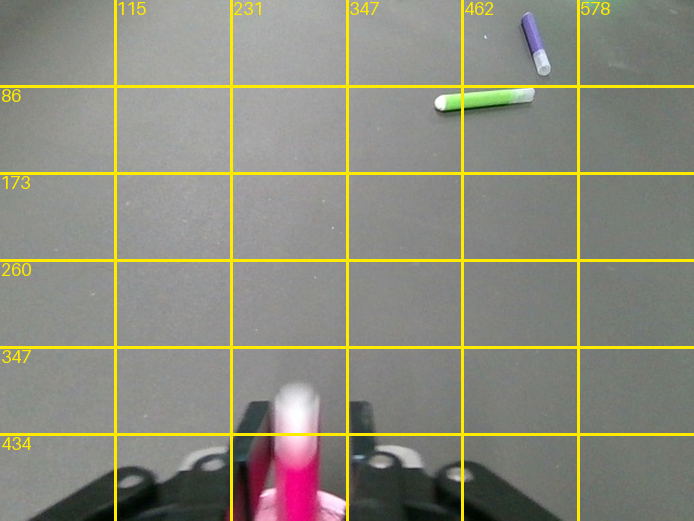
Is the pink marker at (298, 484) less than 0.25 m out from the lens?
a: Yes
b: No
a
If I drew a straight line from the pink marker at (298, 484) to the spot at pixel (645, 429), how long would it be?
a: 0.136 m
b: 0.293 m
b
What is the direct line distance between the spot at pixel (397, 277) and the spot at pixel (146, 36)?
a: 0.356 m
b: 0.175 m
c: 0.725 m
a
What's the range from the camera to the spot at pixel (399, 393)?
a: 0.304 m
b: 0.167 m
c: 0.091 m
a
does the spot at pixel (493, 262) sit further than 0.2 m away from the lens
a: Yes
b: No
a
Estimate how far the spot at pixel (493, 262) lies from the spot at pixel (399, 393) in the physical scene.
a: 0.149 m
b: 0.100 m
a
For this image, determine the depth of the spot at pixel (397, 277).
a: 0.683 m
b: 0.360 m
b
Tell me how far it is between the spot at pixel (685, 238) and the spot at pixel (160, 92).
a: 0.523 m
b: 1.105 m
a
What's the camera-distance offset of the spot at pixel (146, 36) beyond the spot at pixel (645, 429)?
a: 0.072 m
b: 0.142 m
b
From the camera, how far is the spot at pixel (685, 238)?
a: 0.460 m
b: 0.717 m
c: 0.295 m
a
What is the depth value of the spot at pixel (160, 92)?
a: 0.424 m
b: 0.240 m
a
